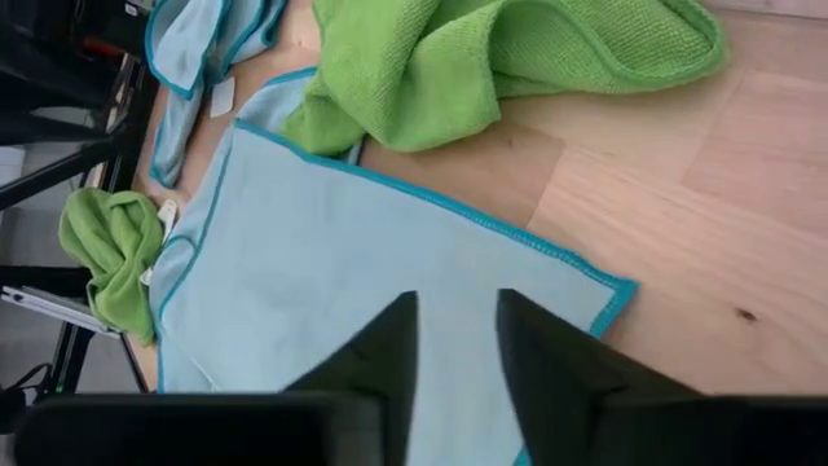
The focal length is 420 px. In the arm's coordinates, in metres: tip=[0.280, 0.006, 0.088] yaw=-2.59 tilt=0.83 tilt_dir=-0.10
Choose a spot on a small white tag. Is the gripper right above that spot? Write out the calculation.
Small white tag: pixel (225, 88)
Where the gripper would land: (587, 296)
Gap right in the image ≈ -0.346 m
Gap up in the image ≈ 0.200 m
Image right, in the arm's axes = (cos(yaw), sin(yaw)) = (cos(-2.59), sin(-2.59)) = (-0.852, -0.524)
Image up, in the arm's axes = (-sin(yaw), cos(yaw)) = (0.524, -0.852)
Move = gap right × image right + gap up × image up = -0.346 × (-0.852, -0.524) + 0.200 × (0.524, -0.852) = (0.400, 0.011) m
New position = tip + move = (0.280, 0.006) + (0.400, 0.011) = (0.680, 0.017) m
Length of the move = √(0.400² + 0.011²) = 0.400 m
Lined up (within 0.02 m)? 0.400 ≥ 0.02, so no
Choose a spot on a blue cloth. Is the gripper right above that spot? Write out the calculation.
Blue cloth: pixel (308, 237)
Where the gripper would land: (587, 296)
Gap right in the image ≈ -0.196 m
Gap up in the image ≈ 0.038 m
Image right, in the arm's axes = (cos(yaw), sin(yaw)) = (cos(-2.59), sin(-2.59)) = (-0.852, -0.524)
Image up, in the arm's axes = (-sin(yaw), cos(yaw)) = (0.524, -0.852)
Move = gap right × image right + gap up × image up = -0.196 × (-0.852, -0.524) + 0.038 × (0.524, -0.852) = (0.187, 0.070) m
New position = tip + move = (0.280, 0.006) + (0.187, 0.070) = (0.467, 0.076) m
Length of the move = √(0.187² + 0.070²) = 0.200 m
Lined up (within 0.02 m)? 0.200 ≥ 0.02, so no
